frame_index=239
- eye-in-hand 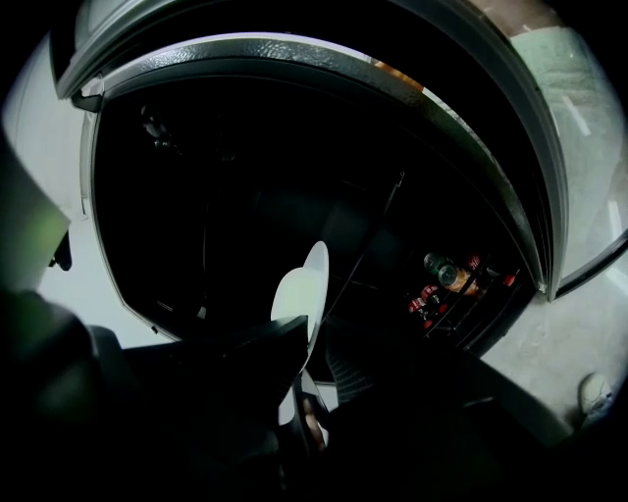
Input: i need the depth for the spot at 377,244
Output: 16.0 inches
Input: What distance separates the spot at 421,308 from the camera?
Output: 14.8 inches
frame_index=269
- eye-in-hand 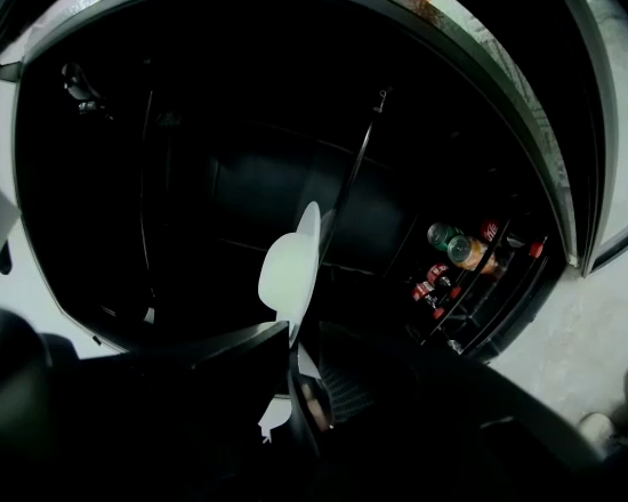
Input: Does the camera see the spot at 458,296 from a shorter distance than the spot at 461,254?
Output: No
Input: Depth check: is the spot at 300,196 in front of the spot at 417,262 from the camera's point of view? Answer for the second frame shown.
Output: Yes
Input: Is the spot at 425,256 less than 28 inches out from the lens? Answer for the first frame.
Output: Yes
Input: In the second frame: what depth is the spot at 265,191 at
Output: 13.7 inches
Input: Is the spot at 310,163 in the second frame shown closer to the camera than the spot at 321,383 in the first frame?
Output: No
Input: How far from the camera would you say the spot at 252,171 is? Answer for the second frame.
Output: 12.9 inches
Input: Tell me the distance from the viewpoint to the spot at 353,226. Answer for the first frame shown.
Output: 15.1 inches
